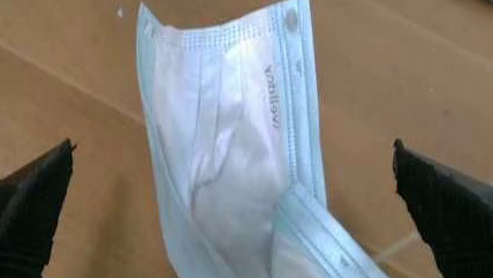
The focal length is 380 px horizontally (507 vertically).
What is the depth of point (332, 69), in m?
0.241
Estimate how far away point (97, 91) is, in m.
0.212
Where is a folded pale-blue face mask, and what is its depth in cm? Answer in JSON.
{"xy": [247, 217], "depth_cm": 17.9}
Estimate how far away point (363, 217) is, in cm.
20.4
